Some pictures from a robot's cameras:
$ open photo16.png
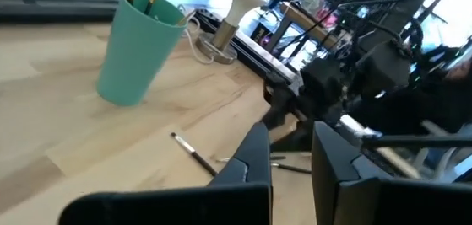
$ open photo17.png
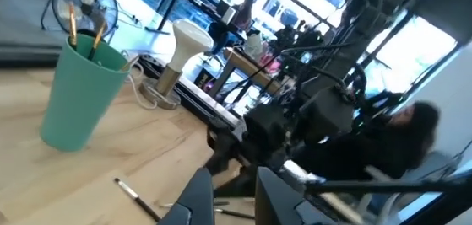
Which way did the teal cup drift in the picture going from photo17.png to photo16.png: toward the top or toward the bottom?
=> Toward the top
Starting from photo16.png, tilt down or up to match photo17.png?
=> Up
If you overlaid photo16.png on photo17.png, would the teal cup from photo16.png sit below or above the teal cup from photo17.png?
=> Above
